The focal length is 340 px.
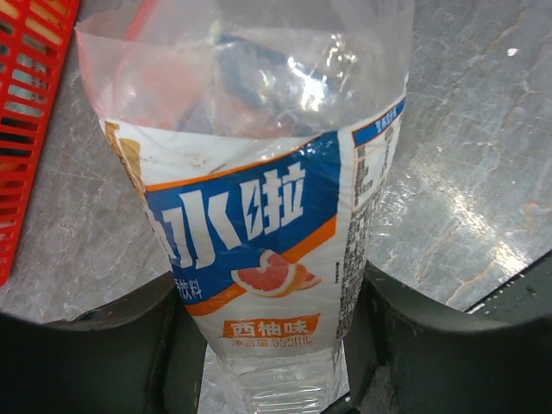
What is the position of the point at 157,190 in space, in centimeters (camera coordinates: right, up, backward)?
(-2.5, 0.4, -6.7)

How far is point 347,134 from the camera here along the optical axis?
6.1 centimetres

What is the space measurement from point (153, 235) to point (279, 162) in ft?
1.027

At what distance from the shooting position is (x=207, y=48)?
0.209 ft

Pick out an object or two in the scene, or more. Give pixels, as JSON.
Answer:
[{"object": "clear bottle", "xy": [259, 224]}]

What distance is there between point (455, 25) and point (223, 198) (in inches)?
12.46

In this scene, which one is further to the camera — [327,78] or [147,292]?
[147,292]

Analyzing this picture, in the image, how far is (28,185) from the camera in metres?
0.352

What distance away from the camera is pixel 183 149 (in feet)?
0.207

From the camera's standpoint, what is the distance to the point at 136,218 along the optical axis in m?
0.347

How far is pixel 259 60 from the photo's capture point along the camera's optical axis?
0.062 m

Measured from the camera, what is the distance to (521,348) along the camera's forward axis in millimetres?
41

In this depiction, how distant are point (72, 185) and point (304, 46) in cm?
37.6

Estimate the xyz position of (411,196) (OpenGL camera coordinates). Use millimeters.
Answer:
(116, 10, -300)

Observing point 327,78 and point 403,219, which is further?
point 403,219

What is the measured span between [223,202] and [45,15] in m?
0.367

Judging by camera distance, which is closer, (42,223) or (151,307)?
(151,307)

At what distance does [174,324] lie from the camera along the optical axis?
0.284ft
